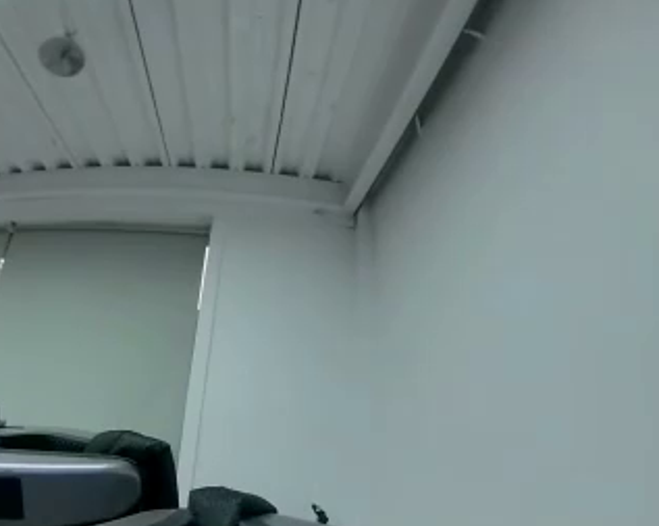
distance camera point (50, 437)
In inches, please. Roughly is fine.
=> Approx. 5 in.
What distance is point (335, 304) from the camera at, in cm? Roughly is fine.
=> Approx. 226 cm.
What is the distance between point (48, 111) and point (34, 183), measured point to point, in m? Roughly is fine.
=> Approx. 0.75 m.
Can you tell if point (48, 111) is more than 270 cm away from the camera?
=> No.
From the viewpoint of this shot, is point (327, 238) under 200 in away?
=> Yes.
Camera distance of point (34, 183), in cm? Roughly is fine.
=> Approx. 193 cm.
